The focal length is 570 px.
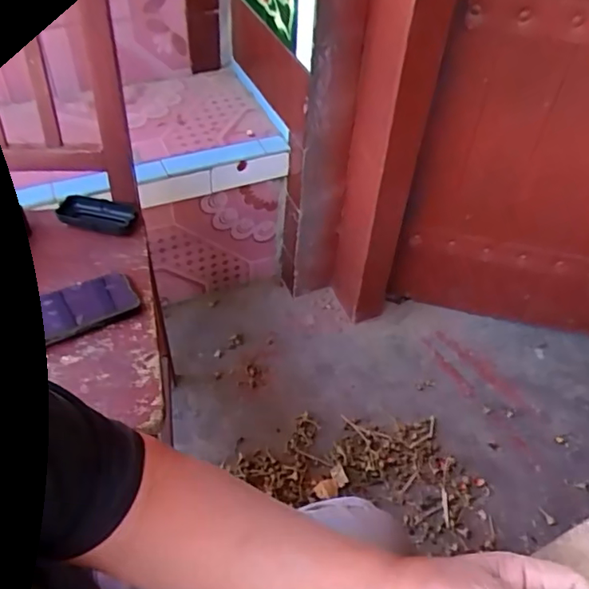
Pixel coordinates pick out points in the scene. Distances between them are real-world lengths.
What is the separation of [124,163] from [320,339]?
2.078 feet

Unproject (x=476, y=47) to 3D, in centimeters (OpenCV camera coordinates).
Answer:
(30.1, -40.7, 93.4)

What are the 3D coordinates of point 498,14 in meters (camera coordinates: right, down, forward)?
(0.316, -0.433, 0.878)

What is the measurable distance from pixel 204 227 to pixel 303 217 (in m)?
0.21

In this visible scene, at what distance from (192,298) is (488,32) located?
2.597ft

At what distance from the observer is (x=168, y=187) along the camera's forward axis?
106.4 centimetres

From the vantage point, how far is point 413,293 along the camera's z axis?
1336 mm

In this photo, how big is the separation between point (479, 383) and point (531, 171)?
1.449 ft

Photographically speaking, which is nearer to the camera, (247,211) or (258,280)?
(247,211)

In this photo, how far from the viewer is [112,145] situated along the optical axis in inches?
30.00

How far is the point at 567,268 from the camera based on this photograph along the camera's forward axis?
3.901 ft

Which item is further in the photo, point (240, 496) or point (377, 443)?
point (377, 443)

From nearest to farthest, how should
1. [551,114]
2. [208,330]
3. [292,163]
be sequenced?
[551,114] < [292,163] < [208,330]

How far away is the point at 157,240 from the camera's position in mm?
1170

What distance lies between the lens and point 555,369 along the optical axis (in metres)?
1.24

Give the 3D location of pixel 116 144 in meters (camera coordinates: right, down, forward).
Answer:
(-0.240, -0.201, 0.763)

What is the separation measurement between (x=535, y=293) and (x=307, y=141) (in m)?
0.62

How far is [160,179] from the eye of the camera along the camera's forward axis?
1046 mm

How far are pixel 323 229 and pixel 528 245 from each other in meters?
0.43

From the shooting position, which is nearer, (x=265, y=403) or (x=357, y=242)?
(x=265, y=403)

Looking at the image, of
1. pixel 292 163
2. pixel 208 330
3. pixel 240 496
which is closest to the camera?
pixel 240 496

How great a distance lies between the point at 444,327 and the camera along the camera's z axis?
1.30 metres

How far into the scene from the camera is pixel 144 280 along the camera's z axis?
2.415ft
